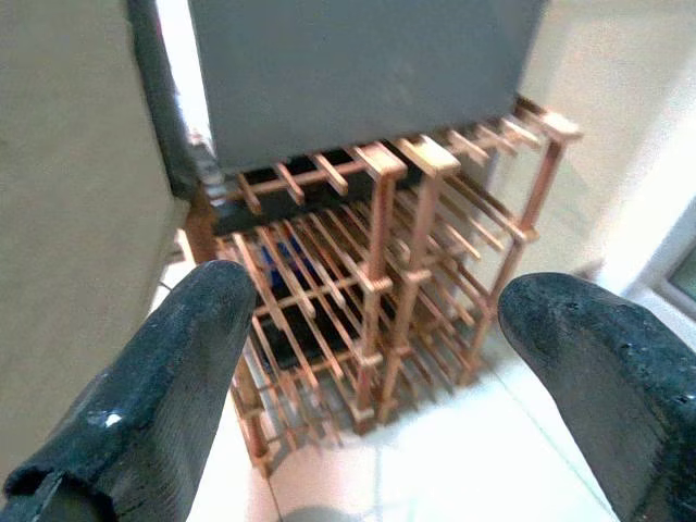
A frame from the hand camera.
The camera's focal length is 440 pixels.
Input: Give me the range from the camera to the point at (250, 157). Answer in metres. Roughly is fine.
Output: 0.45
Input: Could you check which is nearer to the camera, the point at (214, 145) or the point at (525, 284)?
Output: point at (525, 284)
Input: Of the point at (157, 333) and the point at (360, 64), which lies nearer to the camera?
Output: point at (157, 333)
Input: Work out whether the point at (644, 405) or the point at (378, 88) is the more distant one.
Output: point at (378, 88)
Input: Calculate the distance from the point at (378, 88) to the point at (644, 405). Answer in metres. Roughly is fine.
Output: 0.44
